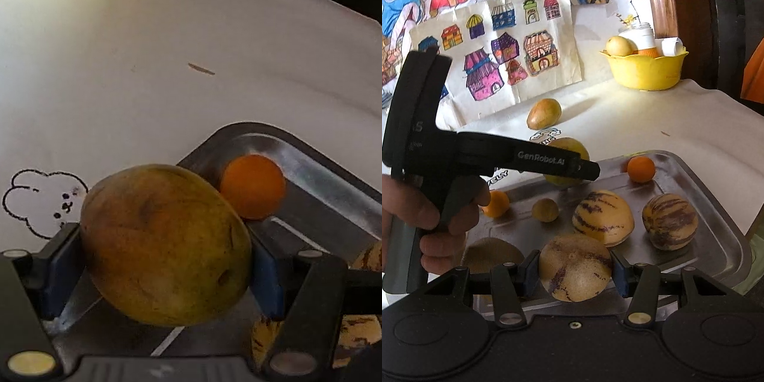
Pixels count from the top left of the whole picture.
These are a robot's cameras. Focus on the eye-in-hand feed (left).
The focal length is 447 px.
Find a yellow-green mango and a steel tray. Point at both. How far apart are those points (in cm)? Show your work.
Yellow-green mango: pixel (164, 244), depth ≈ 11.6 cm
Steel tray: pixel (339, 191), depth ≈ 24.7 cm
Difference in the image plane ≈ 10.4 cm
Depth difference = 24.7 − 11.6 = 13.1 cm
Straight-line distance = √(difference in the image plane² + depth difference²) = √(10.4² + 13.1²) = 16.7 cm
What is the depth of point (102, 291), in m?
0.13
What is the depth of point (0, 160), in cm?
21.6
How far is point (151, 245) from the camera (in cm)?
11.7
